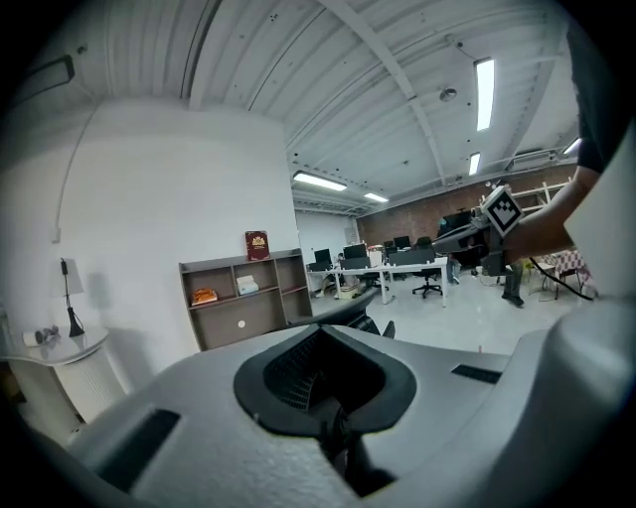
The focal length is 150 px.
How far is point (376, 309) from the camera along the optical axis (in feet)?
9.096

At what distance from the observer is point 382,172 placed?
311.9 cm

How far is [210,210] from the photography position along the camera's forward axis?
0.921 metres

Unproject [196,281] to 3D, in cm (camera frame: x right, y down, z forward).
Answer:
(-80.8, 19.7, 82.8)

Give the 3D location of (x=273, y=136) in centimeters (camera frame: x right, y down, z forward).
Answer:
(-47.3, -123.1, 133.5)

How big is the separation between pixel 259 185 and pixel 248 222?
14.49 inches

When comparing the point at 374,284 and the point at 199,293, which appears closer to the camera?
the point at 199,293

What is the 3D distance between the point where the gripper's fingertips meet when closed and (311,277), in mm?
4586

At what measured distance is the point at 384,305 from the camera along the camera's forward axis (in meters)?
2.855

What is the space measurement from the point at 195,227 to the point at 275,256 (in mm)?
641

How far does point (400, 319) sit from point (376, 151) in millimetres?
2927

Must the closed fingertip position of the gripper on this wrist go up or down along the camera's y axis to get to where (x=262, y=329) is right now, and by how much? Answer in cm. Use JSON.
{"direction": "down", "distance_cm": 57.1}

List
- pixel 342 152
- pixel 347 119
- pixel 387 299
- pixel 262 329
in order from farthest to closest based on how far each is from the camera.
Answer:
pixel 387 299 > pixel 342 152 > pixel 347 119 > pixel 262 329

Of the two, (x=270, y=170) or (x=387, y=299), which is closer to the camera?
(x=270, y=170)

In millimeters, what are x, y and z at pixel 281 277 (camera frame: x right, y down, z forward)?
(-311, 218, 1247)

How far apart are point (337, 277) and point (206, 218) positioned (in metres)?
3.241

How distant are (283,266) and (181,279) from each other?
766mm

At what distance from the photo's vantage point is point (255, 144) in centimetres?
119.3

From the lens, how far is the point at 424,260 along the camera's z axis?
2235 mm

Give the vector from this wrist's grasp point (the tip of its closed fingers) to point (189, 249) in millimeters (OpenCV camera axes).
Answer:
(-856, -68, 702)

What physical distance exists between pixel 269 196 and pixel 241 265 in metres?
0.642

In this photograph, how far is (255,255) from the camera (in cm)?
107.6

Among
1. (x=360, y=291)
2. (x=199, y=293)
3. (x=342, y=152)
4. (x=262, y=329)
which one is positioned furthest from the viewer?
(x=360, y=291)

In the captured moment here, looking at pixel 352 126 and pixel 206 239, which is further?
pixel 352 126

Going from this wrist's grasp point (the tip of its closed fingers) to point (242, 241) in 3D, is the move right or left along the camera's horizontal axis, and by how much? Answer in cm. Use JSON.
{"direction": "left", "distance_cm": 57.8}

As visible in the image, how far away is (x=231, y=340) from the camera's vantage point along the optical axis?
0.910 meters

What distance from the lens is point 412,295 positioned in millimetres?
2912
